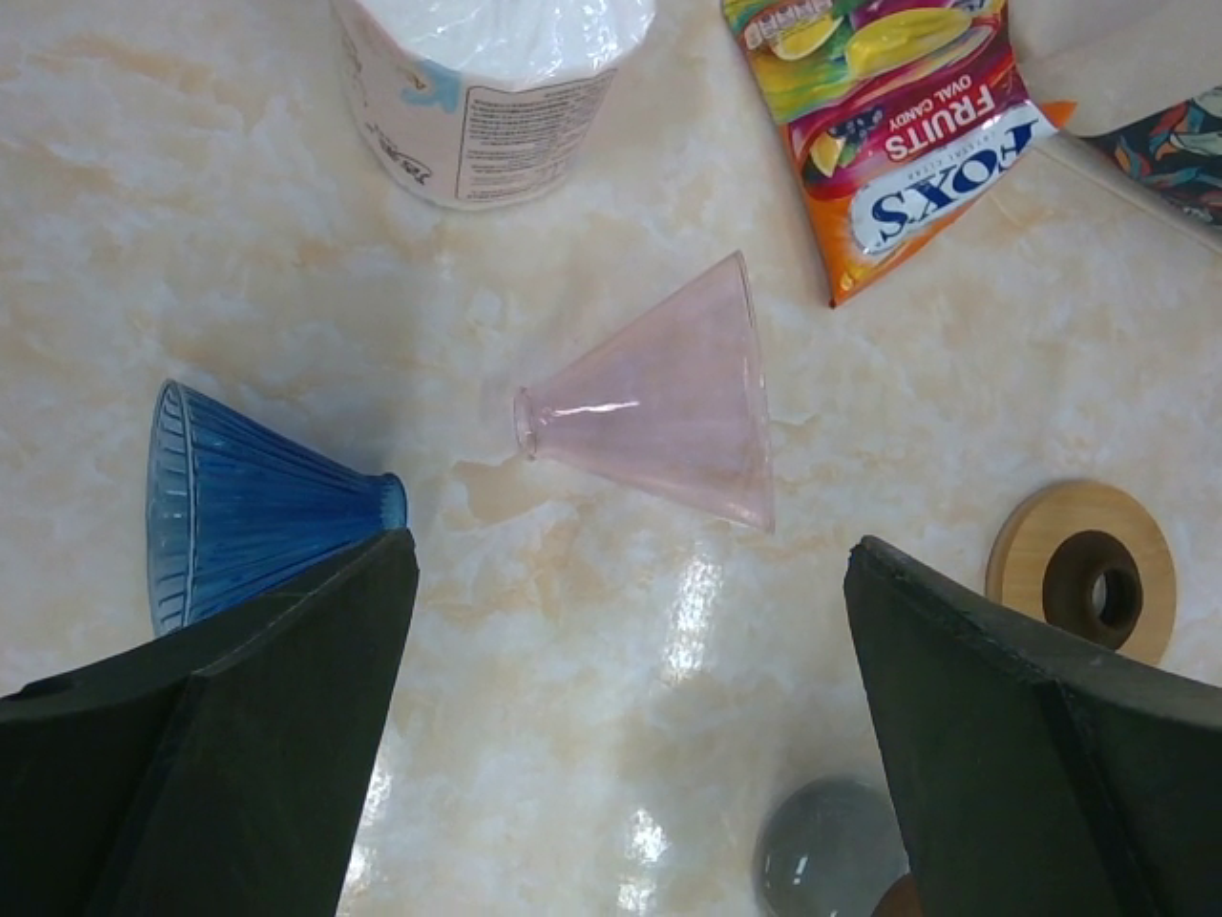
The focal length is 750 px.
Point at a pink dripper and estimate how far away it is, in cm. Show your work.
Pixel: (669, 402)
Edge pixels: (514, 410), (764, 390)
Apparent span = sqrt((764 - 514)^2 + (410 - 390)^2) = 251 px
True span ≈ 11.9 cm
Distance from the camera = focal length * true span / apparent span = 750 * 11.9 / 251 = 35.6 cm
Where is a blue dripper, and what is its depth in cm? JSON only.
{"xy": [249, 507], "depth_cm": 23.9}
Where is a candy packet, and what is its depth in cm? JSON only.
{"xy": [898, 115], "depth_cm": 32.6}
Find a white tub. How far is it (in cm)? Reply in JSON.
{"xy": [487, 96], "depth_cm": 23.0}
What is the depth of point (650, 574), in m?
0.343
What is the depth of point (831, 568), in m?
0.368
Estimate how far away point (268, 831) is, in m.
0.091
